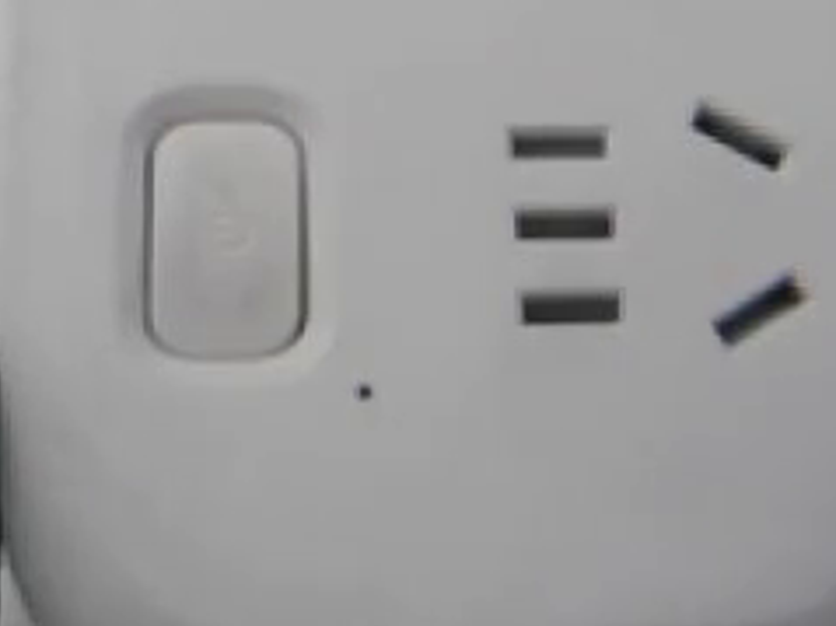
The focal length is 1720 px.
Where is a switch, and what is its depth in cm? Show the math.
Location: (225, 281)
Edge pixels: (225, 120), (225, 358)
Size in pixels = 358 - 120 = 238 px
Actual size ≈ 1.7 cm
Depth = focal length × actual size / size in pixels = 1720 × 1.7 / 238 = 12.3 cm
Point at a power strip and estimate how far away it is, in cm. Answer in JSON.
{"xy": [473, 333], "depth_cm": 12.0}
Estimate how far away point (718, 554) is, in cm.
11.8
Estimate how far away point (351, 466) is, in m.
0.12
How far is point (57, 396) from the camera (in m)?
0.12
